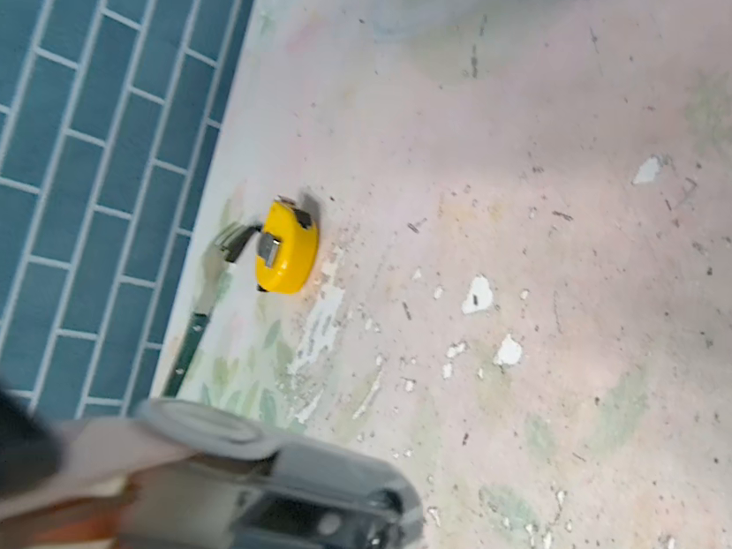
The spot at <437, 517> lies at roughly 28cm from the camera.
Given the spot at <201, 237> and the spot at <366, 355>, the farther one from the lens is the spot at <201, 237>.
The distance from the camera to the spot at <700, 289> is 19cm.
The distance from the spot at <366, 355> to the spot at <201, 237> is 37cm.
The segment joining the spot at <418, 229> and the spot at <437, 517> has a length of 14cm.
